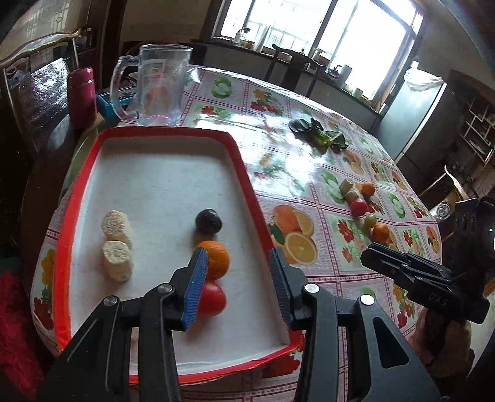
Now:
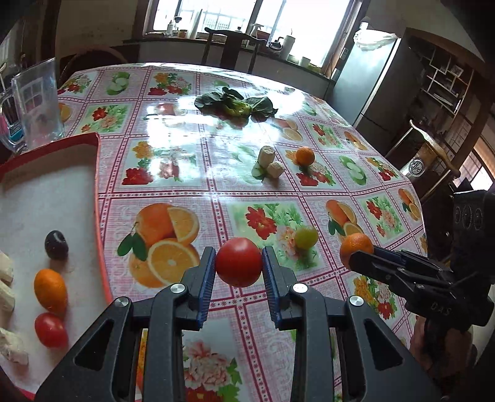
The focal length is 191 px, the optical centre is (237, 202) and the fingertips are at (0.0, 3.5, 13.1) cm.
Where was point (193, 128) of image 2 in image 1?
[293, 149]
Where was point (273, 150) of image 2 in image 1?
[352, 181]
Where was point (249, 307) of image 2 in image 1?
[343, 284]
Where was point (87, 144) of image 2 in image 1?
[214, 139]
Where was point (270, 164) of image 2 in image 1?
[350, 192]
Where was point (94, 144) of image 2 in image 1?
[224, 142]
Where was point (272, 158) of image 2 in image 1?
[350, 187]
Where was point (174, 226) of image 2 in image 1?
[299, 224]
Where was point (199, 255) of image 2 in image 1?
[316, 245]
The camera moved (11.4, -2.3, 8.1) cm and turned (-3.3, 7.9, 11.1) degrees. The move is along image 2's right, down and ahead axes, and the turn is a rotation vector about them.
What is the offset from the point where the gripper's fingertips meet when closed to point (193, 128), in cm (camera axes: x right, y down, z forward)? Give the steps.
In image 1: (293, 149)
Lens distortion: too large to triangulate
Depth ≈ 29.8 cm
Right of the camera ≈ -7.5 cm
Down from the camera ≈ -12.5 cm
Offset = (right, down, depth) − fingertips = (-7.5, -12.5, 29.8) − (0.0, 3.5, 13.1) = (-7.5, -16.0, 16.7) cm
Would the fingertips close on that exact spot? no
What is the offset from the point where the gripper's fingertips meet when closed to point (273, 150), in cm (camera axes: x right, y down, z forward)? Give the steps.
In image 1: (352, 181)
Lens distortion: too large to triangulate
Depth ≈ 27.1 cm
Right of the camera ≈ 5.2 cm
Down from the camera ≈ -7.8 cm
Offset = (right, down, depth) − fingertips = (5.2, -7.8, 27.1) − (0.0, 3.5, 13.1) = (5.2, -11.3, 14.0) cm
Would the fingertips close on that exact spot? no
